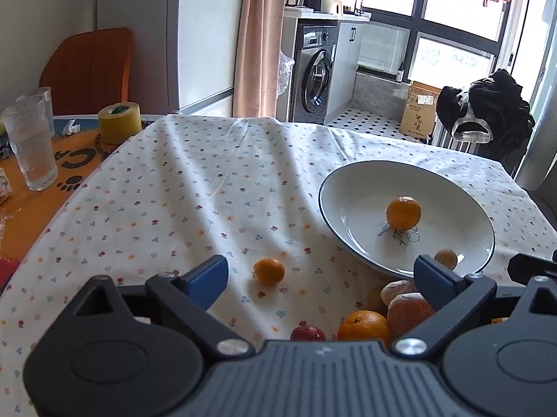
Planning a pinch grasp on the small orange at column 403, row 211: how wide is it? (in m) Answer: 0.040 meters.
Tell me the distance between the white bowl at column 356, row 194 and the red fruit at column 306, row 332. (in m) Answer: 0.201 meters.
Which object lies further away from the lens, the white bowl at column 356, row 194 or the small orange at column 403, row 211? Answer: The white bowl.
